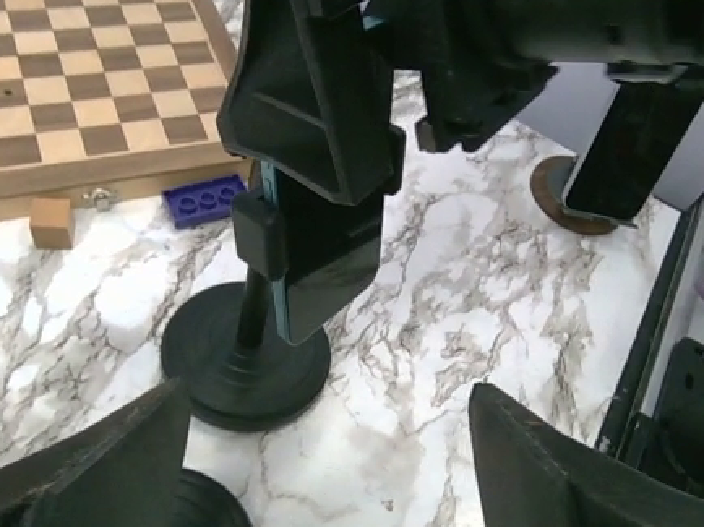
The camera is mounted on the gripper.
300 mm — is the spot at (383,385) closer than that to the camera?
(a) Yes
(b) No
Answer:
b
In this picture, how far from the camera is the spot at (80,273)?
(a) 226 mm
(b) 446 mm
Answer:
b
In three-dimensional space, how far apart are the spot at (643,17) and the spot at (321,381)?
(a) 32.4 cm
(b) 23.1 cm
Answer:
a
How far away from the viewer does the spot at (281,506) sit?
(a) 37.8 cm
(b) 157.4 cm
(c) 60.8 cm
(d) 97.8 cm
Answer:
a
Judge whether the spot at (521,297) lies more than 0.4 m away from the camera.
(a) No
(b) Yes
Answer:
b
